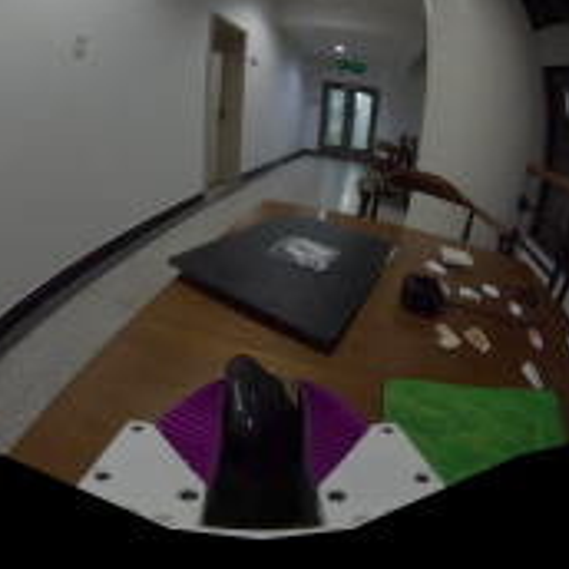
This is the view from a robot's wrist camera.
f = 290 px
Q: Tell me if pixel <74, 306> is nearer to the camera than 2 m. Answer yes or no.
A: Yes
Q: Range to pixel <81, 349>?
A: 1.07 m
Q: From the camera, how far is pixel <186, 355>?
A: 0.25 m
